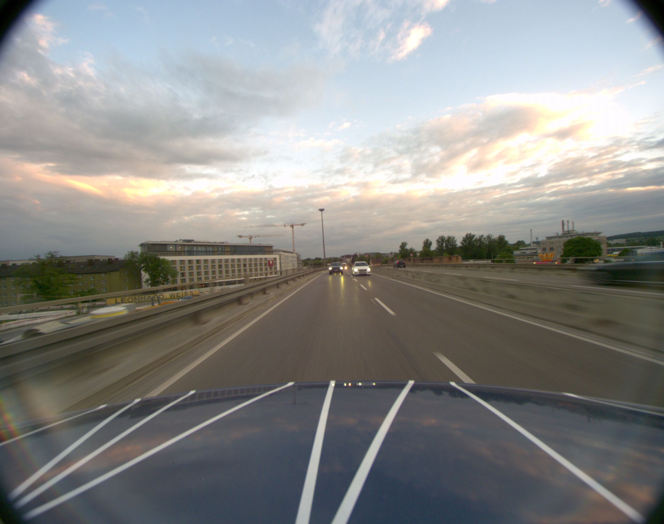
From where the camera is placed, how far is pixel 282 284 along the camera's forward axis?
46.5 feet

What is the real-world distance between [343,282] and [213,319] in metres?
12.4

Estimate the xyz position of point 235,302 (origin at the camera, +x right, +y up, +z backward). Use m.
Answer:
(-3.23, -1.24, -7.65)

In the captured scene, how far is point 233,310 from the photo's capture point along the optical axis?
7.50m

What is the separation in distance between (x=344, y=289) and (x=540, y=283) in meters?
10.1

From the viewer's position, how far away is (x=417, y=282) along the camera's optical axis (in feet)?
51.3

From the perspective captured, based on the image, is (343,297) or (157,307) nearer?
(343,297)

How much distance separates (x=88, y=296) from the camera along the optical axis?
7089 centimetres

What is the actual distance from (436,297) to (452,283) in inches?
85.3

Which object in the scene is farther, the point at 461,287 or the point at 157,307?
the point at 157,307

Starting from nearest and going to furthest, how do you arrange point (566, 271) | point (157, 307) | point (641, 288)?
point (641, 288) < point (566, 271) < point (157, 307)

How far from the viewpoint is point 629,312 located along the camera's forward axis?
4.47 metres

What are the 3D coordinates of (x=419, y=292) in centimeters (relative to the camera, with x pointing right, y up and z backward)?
(417, -137, -1133)

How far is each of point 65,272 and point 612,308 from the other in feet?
361

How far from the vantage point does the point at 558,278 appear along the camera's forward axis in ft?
47.0

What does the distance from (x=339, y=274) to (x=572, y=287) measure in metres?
22.2

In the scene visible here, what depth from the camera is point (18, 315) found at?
5122cm

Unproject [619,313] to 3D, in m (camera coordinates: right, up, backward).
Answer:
(5.63, -0.96, -4.59)

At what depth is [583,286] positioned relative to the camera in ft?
33.9

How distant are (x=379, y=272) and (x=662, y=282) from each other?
22430mm

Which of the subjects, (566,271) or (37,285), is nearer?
(566,271)

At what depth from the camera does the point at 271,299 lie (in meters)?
9.89

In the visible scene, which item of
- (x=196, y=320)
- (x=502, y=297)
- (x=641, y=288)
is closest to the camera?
(x=196, y=320)
